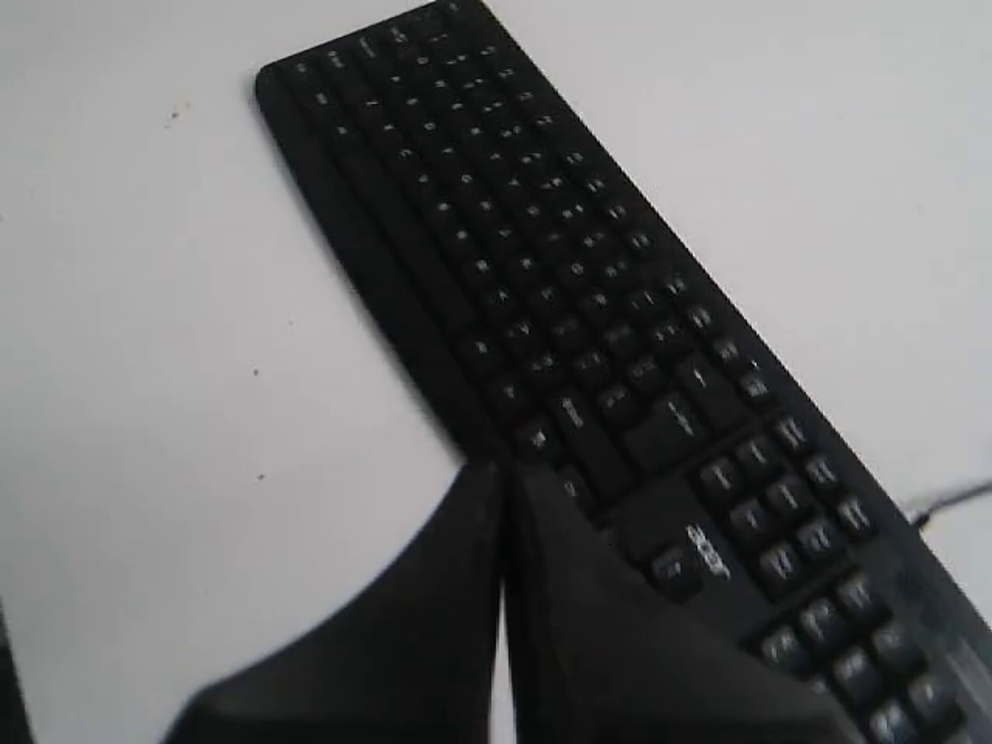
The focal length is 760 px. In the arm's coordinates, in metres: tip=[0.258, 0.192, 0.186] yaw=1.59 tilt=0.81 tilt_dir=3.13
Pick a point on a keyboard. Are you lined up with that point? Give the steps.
Keyboard: pixel (512, 278)
Going straight down, the gripper lands at: (469, 649)
Gap right in the image ~ 0.015 m
Gap up in the image ~ 0.160 m
Image right, in the arm's axes = (cos(yaw), sin(yaw)) = (cos(1.59), sin(1.59)) = (-0.019, 1.000)
Image up, in the arm's axes = (-sin(yaw), cos(yaw)) = (-1.000, -0.019)
Move = gap right * image right + gap up * image up = 0.015 * (-0.019, 1.000) + 0.160 * (-1.000, -0.019) = (-0.160, 0.012) m
Goal = tip + move = (0.258, 0.192) + (-0.160, 0.012) = (0.098, 0.204) m
Length of the move = sqrt((-0.160)**2 + 0.012**2) = 0.160 m
Lined up (within 0.02 m)? 0.160 >= 0.02, so no
